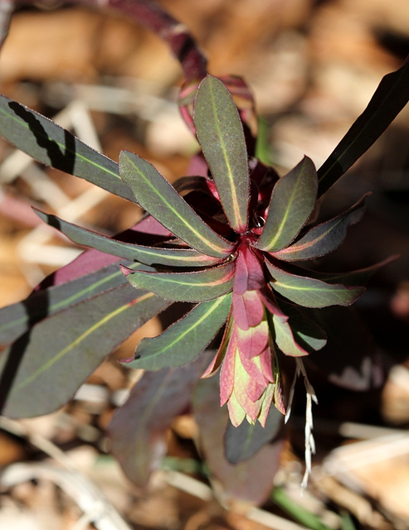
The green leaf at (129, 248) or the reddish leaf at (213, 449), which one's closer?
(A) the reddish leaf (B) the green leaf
B
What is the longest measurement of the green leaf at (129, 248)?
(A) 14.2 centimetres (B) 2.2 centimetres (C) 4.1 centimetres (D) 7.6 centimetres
C
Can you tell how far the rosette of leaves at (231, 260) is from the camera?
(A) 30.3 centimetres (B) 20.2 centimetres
B
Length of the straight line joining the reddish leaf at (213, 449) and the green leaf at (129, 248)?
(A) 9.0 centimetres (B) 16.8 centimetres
A
